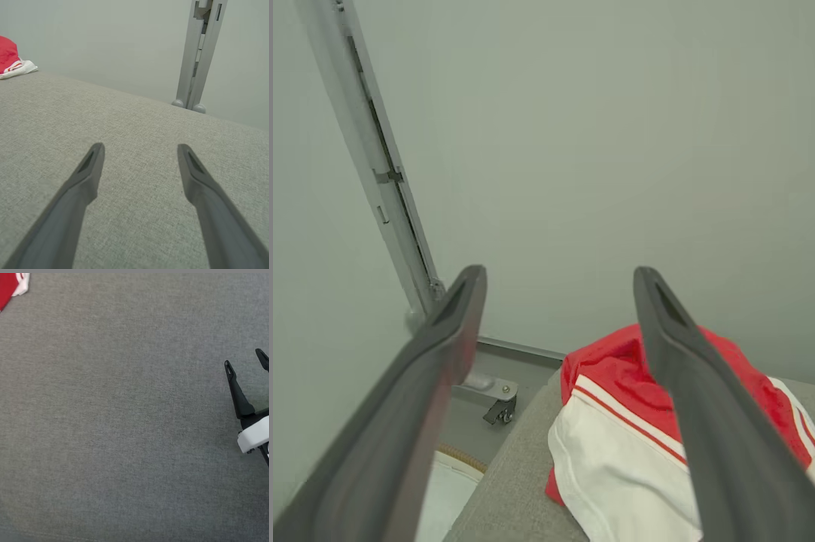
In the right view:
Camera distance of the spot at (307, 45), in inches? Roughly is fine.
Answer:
approx. 20 in
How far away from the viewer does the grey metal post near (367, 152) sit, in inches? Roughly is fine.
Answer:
approx. 25 in
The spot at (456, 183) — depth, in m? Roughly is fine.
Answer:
approx. 0.72 m
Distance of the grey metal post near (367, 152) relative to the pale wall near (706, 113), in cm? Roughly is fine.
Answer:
approx. 54 cm
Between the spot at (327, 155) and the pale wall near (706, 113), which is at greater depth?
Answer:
the spot at (327, 155)
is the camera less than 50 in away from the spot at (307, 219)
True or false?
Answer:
true
